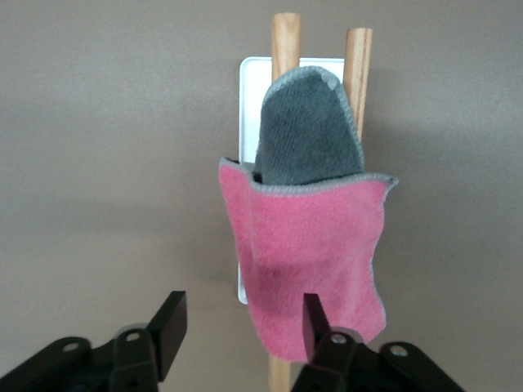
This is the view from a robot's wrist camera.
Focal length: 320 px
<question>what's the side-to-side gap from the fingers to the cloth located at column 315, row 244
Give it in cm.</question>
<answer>3.9 cm to the right</answer>
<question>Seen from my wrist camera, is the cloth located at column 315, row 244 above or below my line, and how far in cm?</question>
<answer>3.5 cm up</answer>
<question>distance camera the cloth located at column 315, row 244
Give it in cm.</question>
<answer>18.0 cm</answer>
